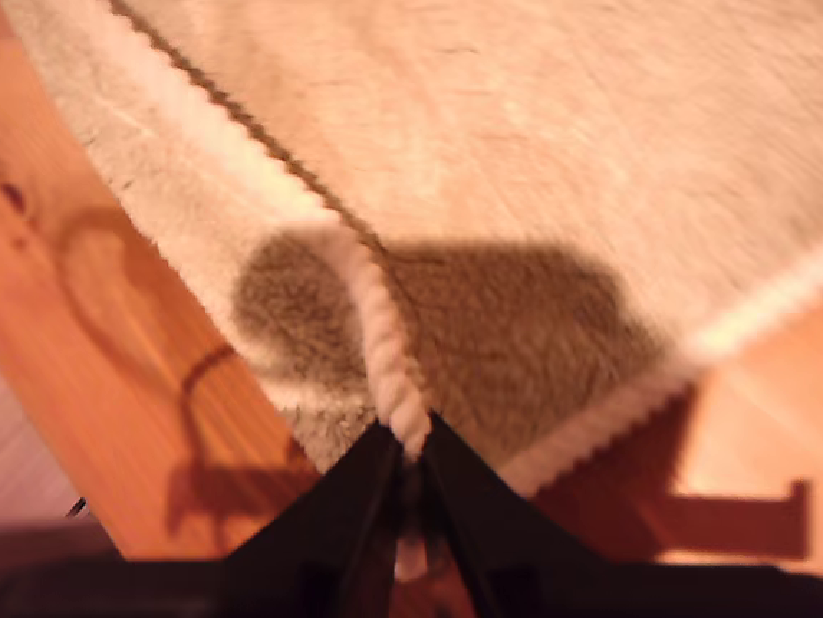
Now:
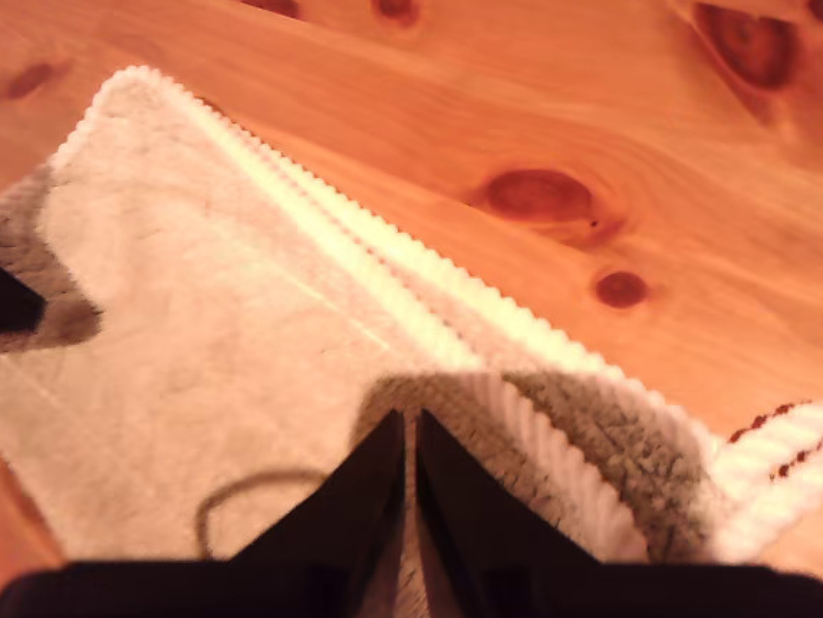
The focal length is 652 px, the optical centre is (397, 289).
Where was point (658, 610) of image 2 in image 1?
on the gripper
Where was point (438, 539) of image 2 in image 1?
on the gripper
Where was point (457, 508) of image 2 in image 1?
on the gripper
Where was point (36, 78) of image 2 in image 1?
out of view
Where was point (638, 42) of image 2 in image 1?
out of view
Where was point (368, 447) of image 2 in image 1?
on the gripper
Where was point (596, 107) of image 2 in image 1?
out of view
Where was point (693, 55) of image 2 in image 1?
out of view
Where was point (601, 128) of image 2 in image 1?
out of view
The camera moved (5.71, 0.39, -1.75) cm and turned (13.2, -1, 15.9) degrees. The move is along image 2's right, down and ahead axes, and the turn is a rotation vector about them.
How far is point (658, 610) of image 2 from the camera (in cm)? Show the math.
In image 1: it moves with the camera, so can't triangulate
Estimated depth: about 5.3 cm
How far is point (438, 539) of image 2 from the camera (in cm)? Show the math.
In image 1: it moves with the camera, so can't triangulate
Estimated depth: about 9.8 cm
